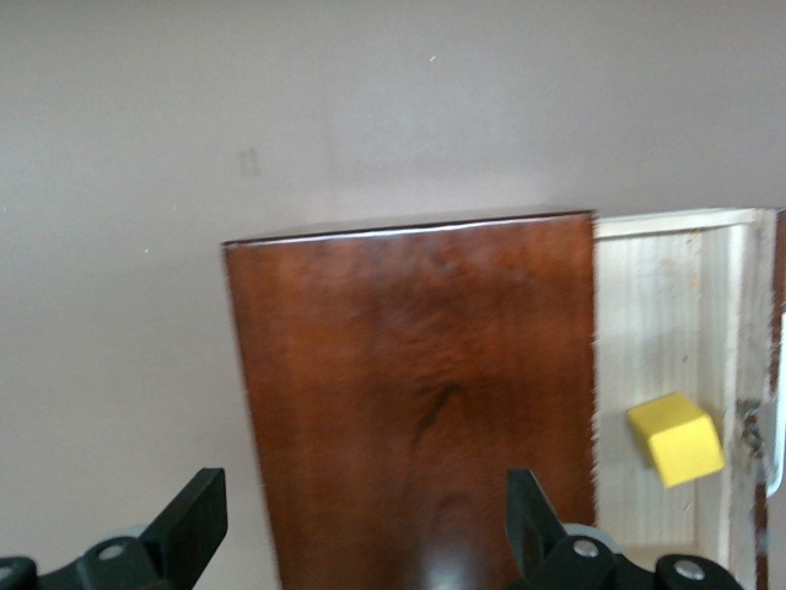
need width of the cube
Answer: Approximately 5.5 centimeters.
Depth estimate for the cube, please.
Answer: Approximately 37.3 centimeters.
